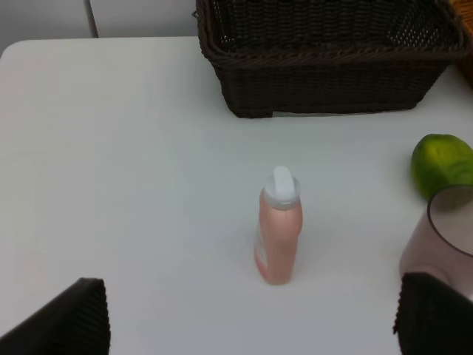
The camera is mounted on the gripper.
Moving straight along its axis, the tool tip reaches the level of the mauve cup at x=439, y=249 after 7 in.
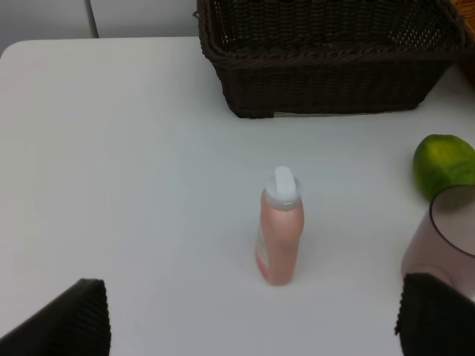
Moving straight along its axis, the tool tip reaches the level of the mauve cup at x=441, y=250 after 7 in.
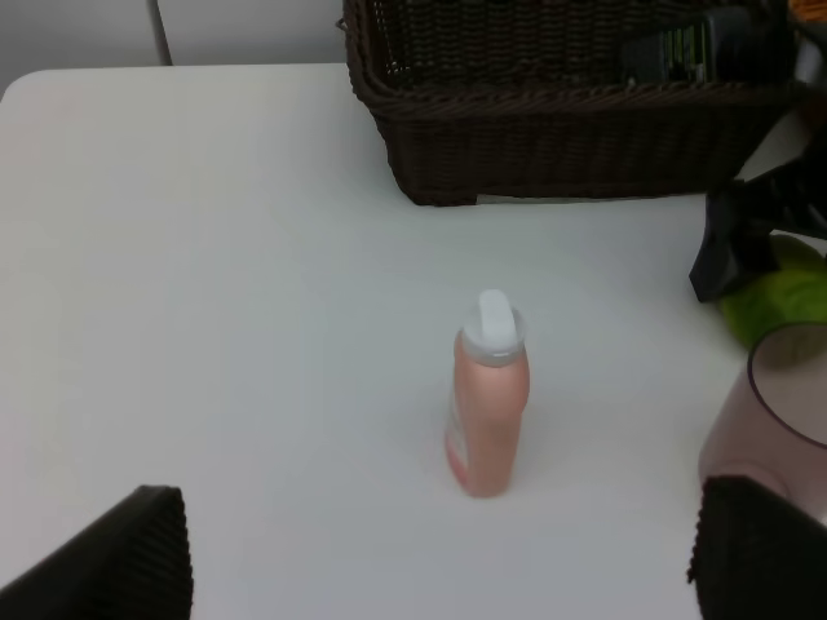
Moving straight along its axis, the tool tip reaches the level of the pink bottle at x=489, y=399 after 8 in.
